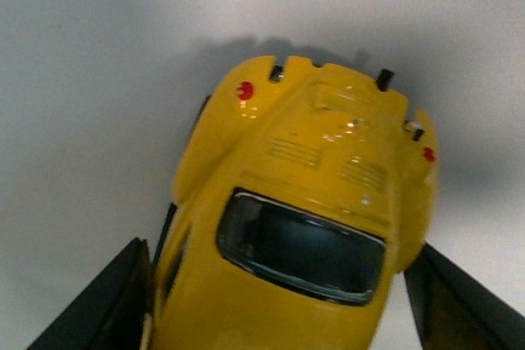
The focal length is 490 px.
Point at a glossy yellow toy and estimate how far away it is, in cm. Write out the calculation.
Position in the image: (304, 244)
Edge pixels: (169, 227), (397, 271)
Size in the image = √((397 − 169)² + (271 − 227)²) = 232 px
Actual size ≈ 3.9 cm
Depth = focal length × actual size / size in the image = 490 × 3.9 / 232 = 8.2 cm
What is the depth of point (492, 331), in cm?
7.1
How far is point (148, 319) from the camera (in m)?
0.088
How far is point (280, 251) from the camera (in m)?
0.075
